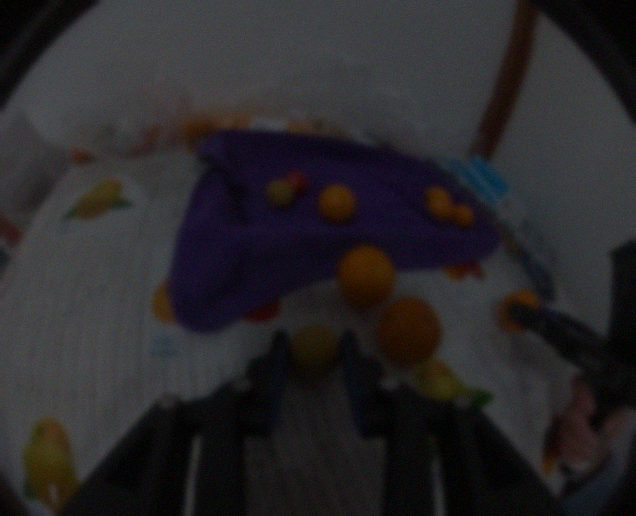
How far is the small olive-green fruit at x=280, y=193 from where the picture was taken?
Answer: 199 millimeters
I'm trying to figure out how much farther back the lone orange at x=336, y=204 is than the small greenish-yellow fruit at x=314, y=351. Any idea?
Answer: 86 millimeters
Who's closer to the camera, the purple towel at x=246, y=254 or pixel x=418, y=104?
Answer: The purple towel at x=246, y=254
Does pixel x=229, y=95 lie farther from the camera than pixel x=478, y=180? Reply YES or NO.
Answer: NO
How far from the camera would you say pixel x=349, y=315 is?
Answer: 159 millimeters
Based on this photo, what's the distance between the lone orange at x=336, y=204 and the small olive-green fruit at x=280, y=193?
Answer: 49 millimeters
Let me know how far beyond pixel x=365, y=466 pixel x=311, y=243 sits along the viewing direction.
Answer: 52 millimeters
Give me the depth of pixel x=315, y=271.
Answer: 159 millimeters
